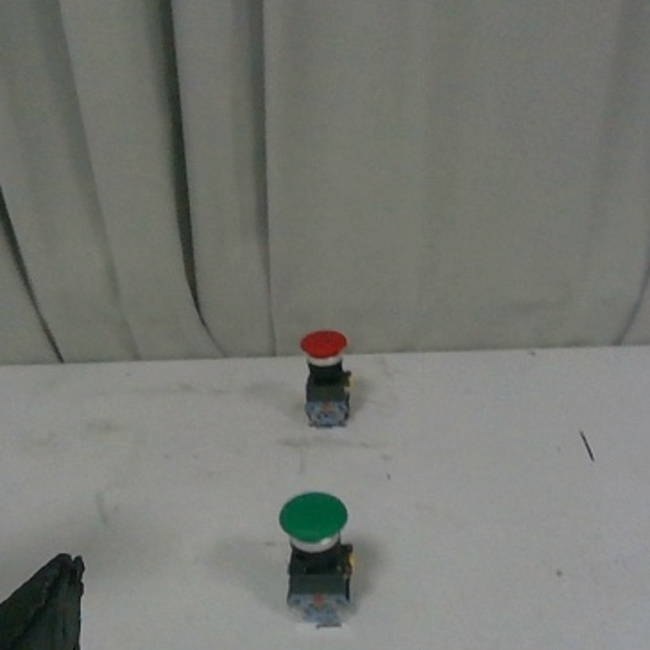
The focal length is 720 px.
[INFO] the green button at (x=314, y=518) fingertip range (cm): 30.3
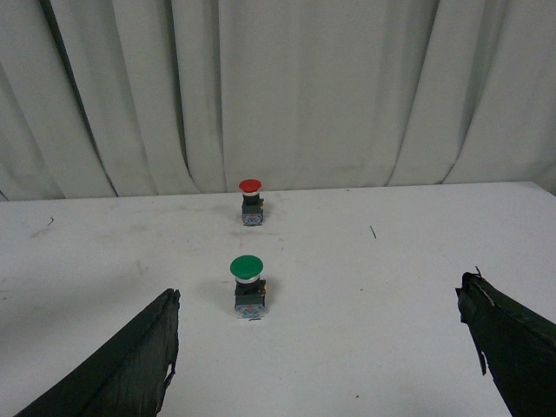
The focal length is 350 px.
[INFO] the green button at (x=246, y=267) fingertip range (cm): 30.7
